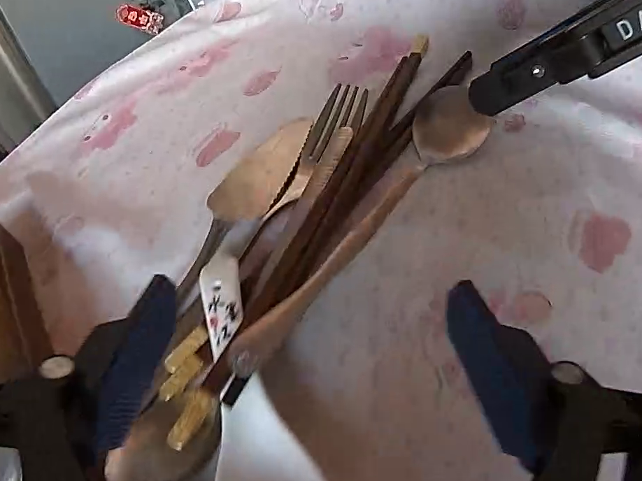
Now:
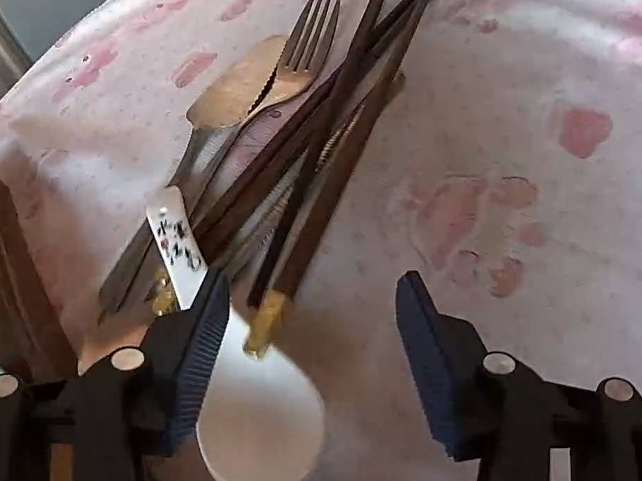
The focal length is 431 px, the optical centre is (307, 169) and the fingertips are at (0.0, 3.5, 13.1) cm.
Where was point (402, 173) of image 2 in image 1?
[422, 282]
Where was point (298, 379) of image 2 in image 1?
[312, 475]
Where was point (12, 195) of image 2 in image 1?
[27, 256]
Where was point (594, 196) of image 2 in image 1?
[608, 310]
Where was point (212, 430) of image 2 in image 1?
out of view
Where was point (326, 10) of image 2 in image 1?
[353, 101]
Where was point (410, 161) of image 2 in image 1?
[431, 269]
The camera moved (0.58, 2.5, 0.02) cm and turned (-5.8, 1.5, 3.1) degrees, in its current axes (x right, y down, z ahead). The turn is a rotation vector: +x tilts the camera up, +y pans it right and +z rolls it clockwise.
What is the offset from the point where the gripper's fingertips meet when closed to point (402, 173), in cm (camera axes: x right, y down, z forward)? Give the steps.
Same point in image 1: (422, 282)
Lens distortion: too large to triangulate
Depth: about 16.9 cm
Right of the camera = (x - centre x) * depth / focal length = (402 - 307) * 16.9 / 431 = 3.7 cm
Down from the camera = (y - centre y) * depth / focal length = (173 - 169) * 16.9 / 431 = 0.2 cm
From the fingertips = (right, down, depth) - fingertips = (3.7, 0.2, 16.9) - (0.0, 3.5, 13.1) = (3.7, -3.3, 3.8) cm
Between the fingers? no
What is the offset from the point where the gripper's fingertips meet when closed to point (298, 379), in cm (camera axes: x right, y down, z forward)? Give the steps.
Same point in image 1: (312, 475)
Lens distortion: too large to triangulate
Depth: about 11.8 cm
Right of the camera: about -0.3 cm
Down from the camera: about 6.3 cm
From the fingertips = (right, down, depth) - fingertips = (-0.3, 6.3, 11.8) - (0.0, 3.5, 13.1) = (-0.3, 2.8, -1.3) cm
Between the fingers? no
